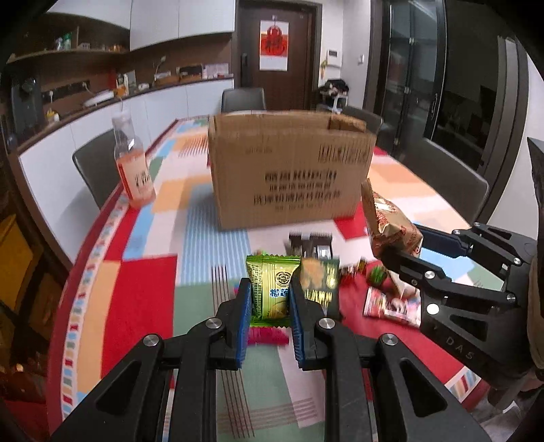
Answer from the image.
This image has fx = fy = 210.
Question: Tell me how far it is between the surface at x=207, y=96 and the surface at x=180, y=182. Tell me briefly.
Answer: Straight line: 170.3 centimeters.

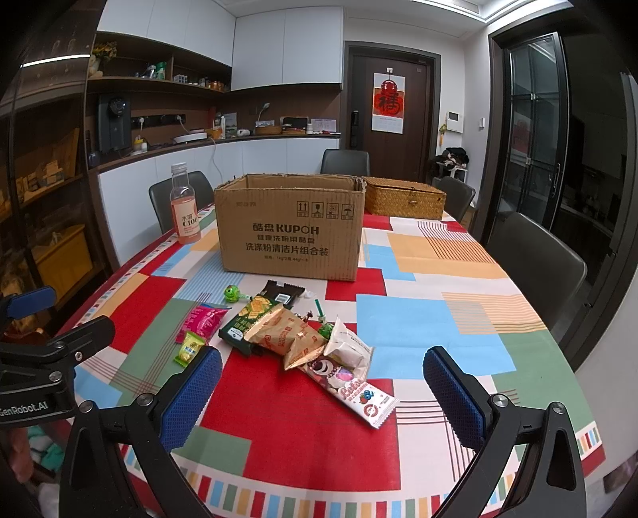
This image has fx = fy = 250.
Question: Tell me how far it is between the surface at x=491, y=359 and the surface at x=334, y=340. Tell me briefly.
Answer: Straight line: 22.0 centimeters.

